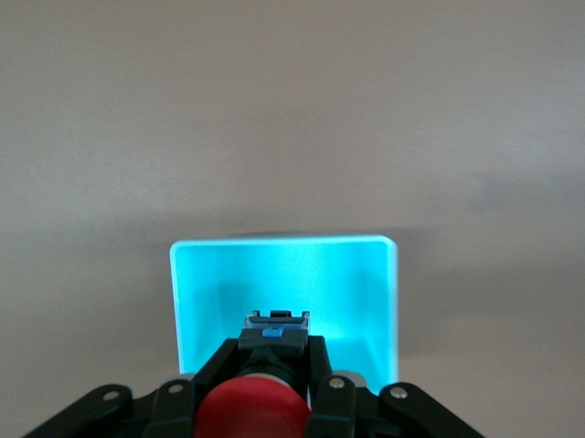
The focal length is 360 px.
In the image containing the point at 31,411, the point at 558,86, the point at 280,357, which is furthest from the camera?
the point at 31,411

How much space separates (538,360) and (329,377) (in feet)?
0.866

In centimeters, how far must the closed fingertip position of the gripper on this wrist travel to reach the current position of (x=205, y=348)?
12.9

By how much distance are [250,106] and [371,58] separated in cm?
10.0

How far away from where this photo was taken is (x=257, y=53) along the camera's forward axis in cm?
27.7

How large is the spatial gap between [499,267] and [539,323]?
58 mm

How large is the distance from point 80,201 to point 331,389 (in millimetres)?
283

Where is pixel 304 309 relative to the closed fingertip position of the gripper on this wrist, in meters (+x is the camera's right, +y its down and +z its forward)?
(0.018, 0.011, 0.134)

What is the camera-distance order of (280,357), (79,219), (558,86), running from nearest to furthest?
1. (280,357)
2. (558,86)
3. (79,219)

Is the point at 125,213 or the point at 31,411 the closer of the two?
the point at 125,213

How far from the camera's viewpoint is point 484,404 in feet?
0.979

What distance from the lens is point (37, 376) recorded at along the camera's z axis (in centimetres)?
32.7

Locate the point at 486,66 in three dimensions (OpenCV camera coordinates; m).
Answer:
(0.145, -0.119, 0.266)

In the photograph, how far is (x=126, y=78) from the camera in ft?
0.943

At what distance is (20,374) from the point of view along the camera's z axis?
328 mm

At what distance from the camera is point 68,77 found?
0.954ft

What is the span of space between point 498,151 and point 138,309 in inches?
12.85

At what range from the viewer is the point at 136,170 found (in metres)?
0.296

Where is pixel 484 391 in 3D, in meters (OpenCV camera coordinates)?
(0.160, 0.143, 0.297)

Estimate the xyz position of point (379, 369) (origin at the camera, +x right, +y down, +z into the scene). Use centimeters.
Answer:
(6.0, 10.4, 25.0)

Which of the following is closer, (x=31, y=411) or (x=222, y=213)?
(x=222, y=213)

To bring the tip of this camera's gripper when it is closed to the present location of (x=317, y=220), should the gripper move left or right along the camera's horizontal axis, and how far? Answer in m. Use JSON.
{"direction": "right", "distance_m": 0.028}

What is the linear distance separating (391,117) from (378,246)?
0.106 metres

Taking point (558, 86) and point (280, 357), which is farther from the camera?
point (558, 86)

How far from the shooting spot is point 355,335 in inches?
11.65

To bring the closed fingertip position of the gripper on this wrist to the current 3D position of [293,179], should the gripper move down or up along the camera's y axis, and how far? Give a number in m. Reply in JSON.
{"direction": "up", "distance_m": 0.098}

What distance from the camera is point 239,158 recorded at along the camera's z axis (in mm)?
288
